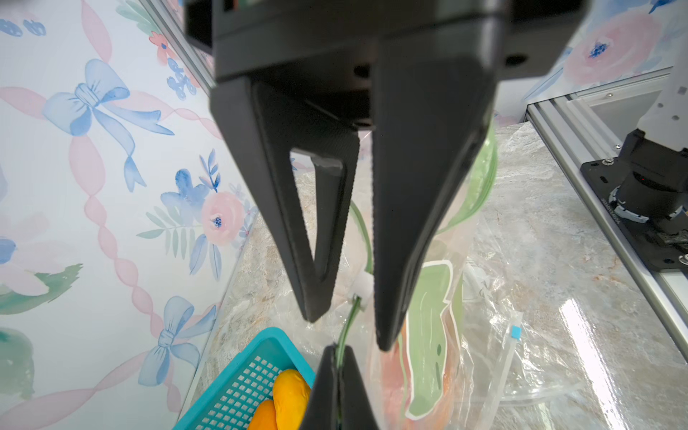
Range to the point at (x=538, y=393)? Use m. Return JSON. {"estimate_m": 0.296}
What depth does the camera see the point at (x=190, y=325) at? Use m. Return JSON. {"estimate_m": 0.501}
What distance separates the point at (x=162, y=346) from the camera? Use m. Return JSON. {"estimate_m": 0.444}
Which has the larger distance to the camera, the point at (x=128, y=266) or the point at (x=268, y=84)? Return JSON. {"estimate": "point at (x=128, y=266)"}
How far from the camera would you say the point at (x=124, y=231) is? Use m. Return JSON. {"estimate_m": 0.412}
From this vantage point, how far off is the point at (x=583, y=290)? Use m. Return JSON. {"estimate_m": 0.339}
